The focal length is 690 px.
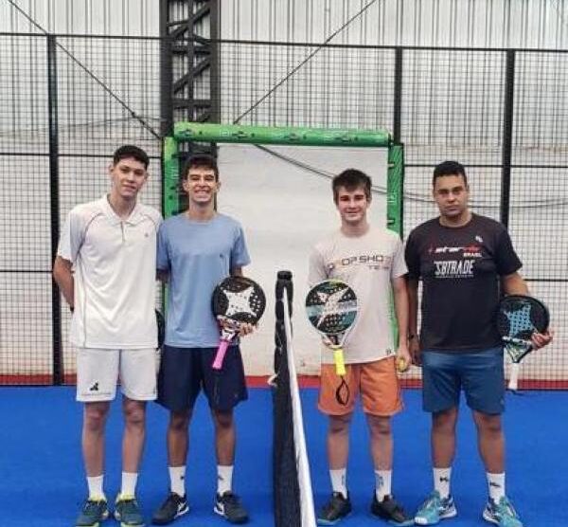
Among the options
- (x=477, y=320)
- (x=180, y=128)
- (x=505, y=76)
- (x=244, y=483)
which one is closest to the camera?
(x=477, y=320)

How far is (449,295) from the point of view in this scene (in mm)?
3143

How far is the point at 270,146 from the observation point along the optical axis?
627 cm

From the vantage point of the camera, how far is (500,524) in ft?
10.7

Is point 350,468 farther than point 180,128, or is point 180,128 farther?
point 180,128

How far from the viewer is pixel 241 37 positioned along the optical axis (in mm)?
6281

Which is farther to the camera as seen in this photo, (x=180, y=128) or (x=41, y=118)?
(x=41, y=118)

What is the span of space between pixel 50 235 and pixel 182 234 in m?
3.41

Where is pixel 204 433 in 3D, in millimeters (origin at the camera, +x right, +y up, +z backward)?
(-541, -1162, -4719)

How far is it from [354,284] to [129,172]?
113 cm

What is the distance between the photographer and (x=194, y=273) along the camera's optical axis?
3.14m

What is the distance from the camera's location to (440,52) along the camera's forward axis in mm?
6199

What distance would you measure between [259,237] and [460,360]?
3.43m

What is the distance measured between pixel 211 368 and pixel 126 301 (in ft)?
1.63

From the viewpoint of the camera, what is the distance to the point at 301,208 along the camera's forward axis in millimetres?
6352

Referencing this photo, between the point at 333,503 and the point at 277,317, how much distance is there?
3.09 feet

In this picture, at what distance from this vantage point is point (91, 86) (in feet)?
19.8

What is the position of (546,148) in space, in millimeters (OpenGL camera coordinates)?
(2412, 1056, -6336)

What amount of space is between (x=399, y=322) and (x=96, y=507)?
166cm

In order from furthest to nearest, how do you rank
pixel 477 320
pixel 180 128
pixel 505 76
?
pixel 505 76, pixel 180 128, pixel 477 320

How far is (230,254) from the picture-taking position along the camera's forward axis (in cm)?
323

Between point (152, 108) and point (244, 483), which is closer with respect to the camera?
point (244, 483)

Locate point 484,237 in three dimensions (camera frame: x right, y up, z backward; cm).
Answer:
(90, 12, -310)
